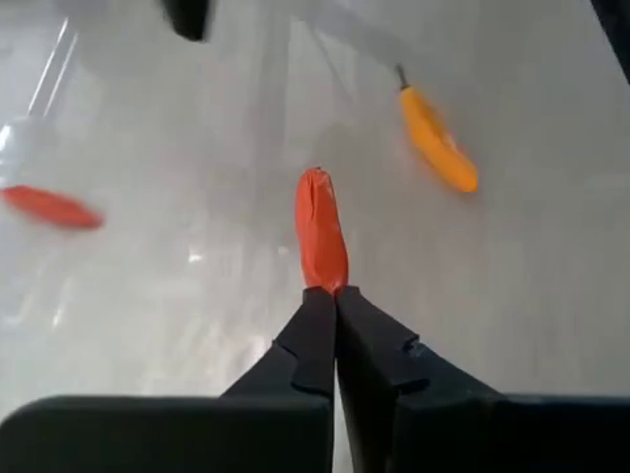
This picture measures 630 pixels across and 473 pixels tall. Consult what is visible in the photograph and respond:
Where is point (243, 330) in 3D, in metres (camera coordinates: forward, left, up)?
(0.166, 0.028, -0.037)

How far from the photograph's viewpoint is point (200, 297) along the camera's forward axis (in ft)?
0.58

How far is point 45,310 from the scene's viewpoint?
0.18 meters

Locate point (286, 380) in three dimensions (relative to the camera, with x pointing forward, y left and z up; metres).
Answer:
(0.061, 0.004, -0.021)

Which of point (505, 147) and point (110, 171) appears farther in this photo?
point (110, 171)

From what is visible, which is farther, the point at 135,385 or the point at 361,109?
the point at 361,109

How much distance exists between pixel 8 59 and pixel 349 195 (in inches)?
10.73

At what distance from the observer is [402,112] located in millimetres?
206

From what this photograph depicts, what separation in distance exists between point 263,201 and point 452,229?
0.08 m

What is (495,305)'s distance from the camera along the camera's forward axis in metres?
0.16

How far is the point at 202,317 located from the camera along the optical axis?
0.17 m

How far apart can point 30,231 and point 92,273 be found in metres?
0.05

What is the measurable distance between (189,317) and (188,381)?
0.085ft

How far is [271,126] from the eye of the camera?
8.51 inches

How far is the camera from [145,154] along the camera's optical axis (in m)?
0.22

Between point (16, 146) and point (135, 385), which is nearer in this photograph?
point (135, 385)

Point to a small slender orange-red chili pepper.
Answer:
(319, 242)

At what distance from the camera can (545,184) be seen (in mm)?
177
